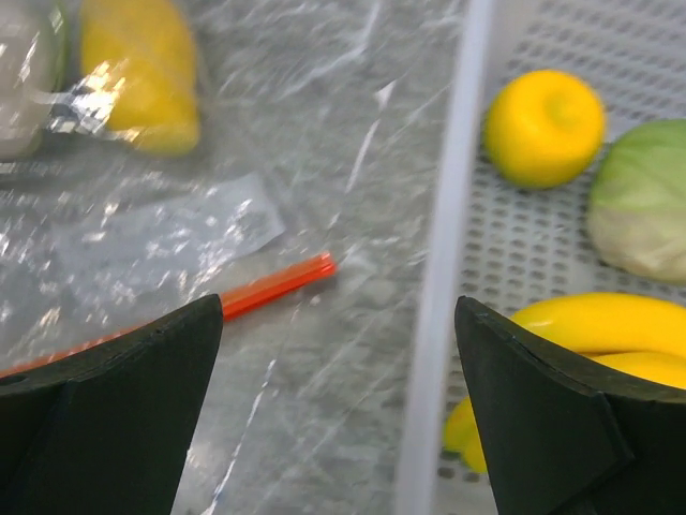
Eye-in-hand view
What distance is there between point (x=376, y=427) and point (x=217, y=376)? Measure in millimeters. No need to be exact. Digits only.
102
Please give distance of point (x=226, y=454) from point (x=187, y=115). Measure in millimeters. No need to be exact. Digits only.
203
Would you say point (x=644, y=61) sits under 210 millimeters away from the camera? Reply YES or NO.
NO.
Say the depth of point (x=143, y=280). Measure in millimeters. No need to be exact. Digits only.
261
what's the real distance point (x=204, y=260) to point (x=143, y=280)
Measure in millimeters. No need to be exact. Digits only.
39
